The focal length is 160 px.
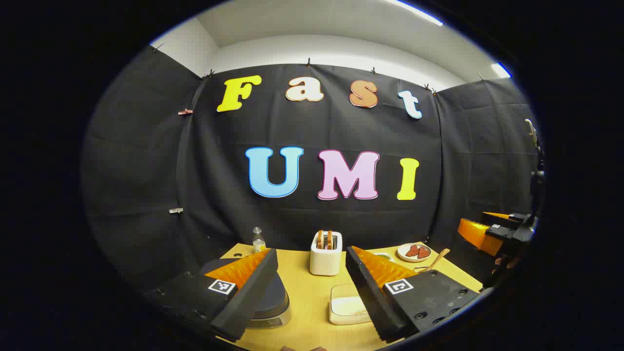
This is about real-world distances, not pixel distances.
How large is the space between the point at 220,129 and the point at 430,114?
1.437m

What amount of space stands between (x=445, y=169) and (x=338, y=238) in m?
0.814

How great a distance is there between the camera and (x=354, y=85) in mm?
821

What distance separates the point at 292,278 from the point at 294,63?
147.2cm

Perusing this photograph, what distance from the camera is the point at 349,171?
821mm

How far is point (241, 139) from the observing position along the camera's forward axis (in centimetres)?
81.7

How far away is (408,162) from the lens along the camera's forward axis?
30.81 inches

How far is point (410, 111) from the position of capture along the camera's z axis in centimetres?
76.6

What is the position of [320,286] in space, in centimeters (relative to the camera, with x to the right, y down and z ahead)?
(2.8, 47.8, 45.8)

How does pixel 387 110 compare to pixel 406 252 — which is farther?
pixel 387 110

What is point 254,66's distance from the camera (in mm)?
840

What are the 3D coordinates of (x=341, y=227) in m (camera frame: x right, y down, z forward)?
(0.162, 0.316, 0.808)

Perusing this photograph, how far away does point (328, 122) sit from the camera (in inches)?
32.65

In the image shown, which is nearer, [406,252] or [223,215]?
[406,252]

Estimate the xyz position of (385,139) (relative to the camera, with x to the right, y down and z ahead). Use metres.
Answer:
(0.423, -0.249, 0.804)

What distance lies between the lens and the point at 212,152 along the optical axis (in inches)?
31.52

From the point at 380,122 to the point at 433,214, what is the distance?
0.773 m

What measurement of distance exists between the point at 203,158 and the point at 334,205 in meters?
0.859

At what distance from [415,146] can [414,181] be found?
24.9cm

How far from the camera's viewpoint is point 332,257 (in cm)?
51.1

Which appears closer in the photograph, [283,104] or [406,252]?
[406,252]
